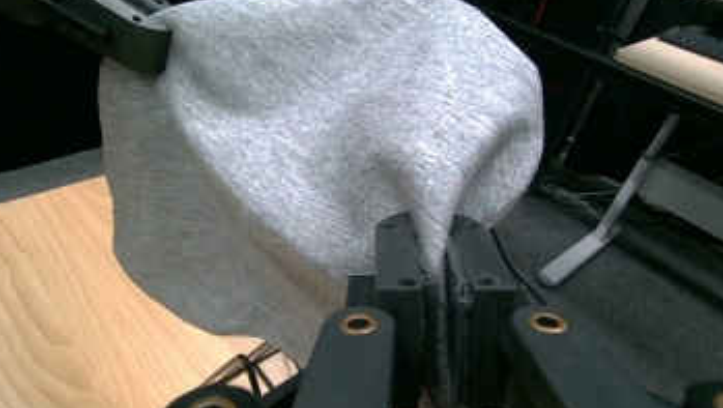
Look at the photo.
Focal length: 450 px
I'd like the distance from the camera to the beanie at (313, 158). (in metres)
Answer:
0.16 m.
The point at (705, 334) is less than 2.7 m from camera, true? Reply YES or NO.
Answer:
YES.
Is the point at (570, 119) located more distant from the camera compared to the point at (293, 235)? Reply YES or NO.
Answer:
YES.
Of the point at (628, 255) and the point at (560, 40), which sits deeper in the scene?
Answer:
The point at (628, 255).
